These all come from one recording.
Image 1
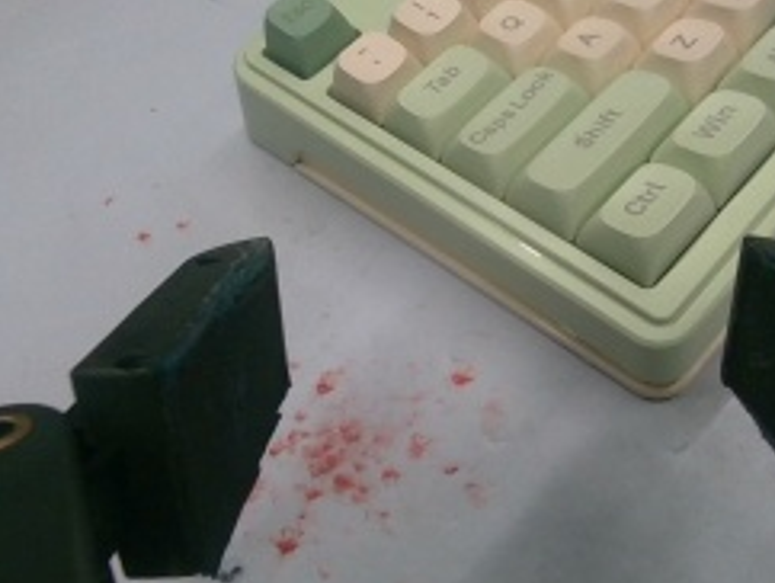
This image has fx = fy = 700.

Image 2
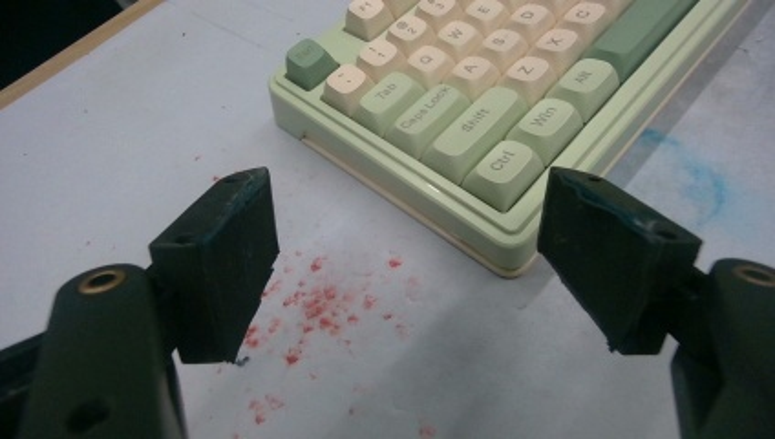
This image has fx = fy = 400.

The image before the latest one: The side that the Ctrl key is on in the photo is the right.
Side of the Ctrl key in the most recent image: right.
